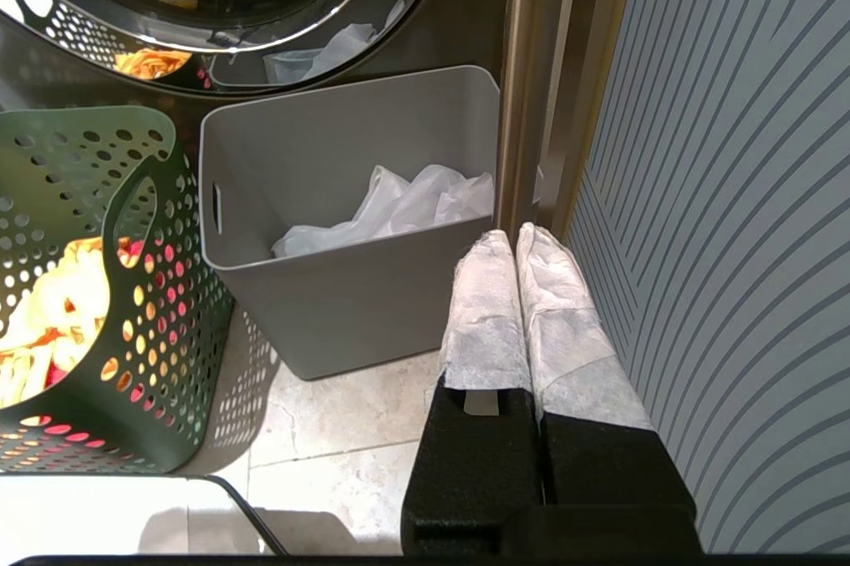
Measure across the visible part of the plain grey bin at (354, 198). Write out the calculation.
True size ~ 37.0 cm
Edge pixels: (335, 86), (383, 360)
Size in the image = sqrt((383 - 335)**2 + (360 - 86)**2) = 278 px
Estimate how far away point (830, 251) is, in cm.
17.7
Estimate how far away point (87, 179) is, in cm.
71.3
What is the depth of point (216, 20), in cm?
61.5
